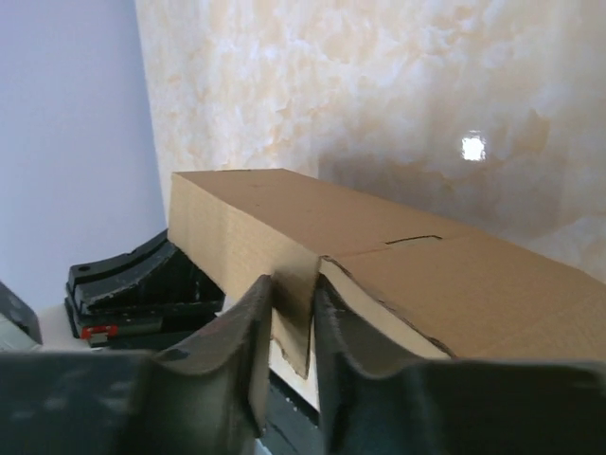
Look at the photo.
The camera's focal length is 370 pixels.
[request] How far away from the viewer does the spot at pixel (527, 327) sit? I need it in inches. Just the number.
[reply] 4.3
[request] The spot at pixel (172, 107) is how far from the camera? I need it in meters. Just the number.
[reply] 0.587
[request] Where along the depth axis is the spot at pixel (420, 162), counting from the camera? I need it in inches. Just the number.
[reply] 9.0
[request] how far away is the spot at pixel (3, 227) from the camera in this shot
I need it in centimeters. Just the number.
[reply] 63.7
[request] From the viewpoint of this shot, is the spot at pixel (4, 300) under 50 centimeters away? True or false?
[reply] True
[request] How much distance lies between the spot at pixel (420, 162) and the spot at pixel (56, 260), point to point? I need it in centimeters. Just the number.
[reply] 71.7
